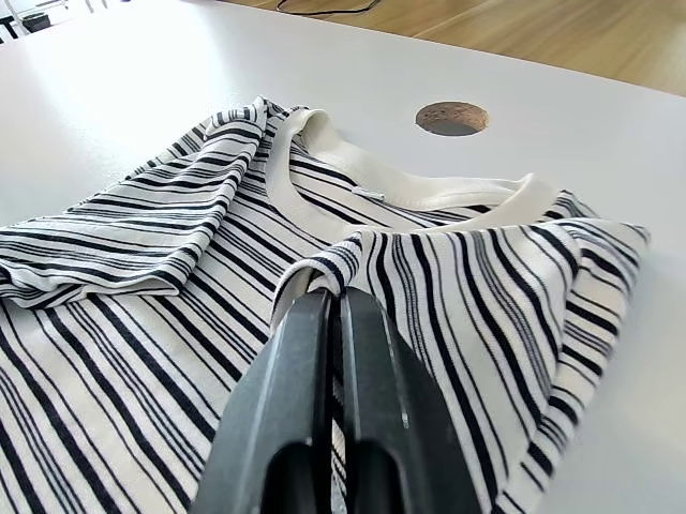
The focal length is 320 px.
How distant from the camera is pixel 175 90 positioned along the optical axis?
31.8 cm

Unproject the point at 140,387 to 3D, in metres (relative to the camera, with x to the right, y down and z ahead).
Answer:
(-0.076, 0.042, 0.124)

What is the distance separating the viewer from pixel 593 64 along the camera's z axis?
301 mm

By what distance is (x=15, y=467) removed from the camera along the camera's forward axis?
0.107 metres

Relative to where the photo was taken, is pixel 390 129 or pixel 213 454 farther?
pixel 390 129

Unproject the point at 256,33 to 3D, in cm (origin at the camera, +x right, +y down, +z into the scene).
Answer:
(-10.2, -29.6, 39.7)

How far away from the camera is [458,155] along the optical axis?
0.214m

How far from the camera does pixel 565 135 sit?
0.219 meters

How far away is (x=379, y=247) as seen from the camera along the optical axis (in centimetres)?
14.1

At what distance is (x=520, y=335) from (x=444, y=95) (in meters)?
0.221

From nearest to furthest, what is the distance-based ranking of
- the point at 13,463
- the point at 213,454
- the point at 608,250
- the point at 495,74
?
1. the point at 213,454
2. the point at 13,463
3. the point at 608,250
4. the point at 495,74

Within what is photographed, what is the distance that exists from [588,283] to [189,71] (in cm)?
40.1

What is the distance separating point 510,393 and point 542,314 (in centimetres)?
3.5

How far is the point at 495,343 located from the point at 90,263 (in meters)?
0.190

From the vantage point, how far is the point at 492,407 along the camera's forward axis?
0.114 m

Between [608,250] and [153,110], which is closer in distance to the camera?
[608,250]

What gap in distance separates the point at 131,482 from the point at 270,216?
132 millimetres

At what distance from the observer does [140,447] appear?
0.110 meters

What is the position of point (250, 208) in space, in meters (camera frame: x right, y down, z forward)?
(-0.053, -0.040, 0.190)

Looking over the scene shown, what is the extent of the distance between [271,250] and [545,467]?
0.143 m

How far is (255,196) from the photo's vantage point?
7.73 inches

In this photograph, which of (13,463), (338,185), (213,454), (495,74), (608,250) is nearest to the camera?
(213,454)

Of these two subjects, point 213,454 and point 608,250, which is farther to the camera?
point 608,250
